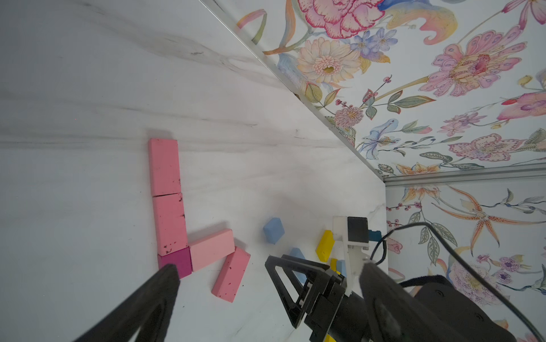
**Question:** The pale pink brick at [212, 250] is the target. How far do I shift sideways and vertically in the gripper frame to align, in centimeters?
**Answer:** Left 7.5 cm, then down 11.2 cm.

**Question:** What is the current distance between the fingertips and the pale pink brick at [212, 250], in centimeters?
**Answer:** Approx. 17.4 cm.

